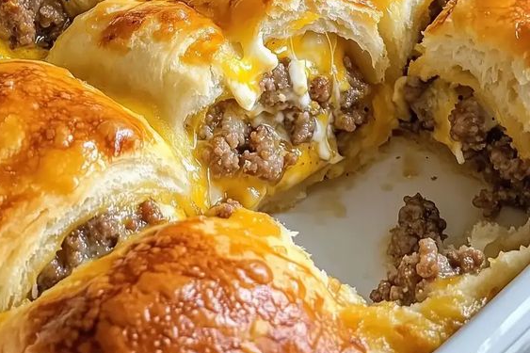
- How far is it from the golden brown crescent roll near (245, 71) over to the cooked ground beef near (290, 120)? Reply in plain English.
- That's roughly 2.1cm.
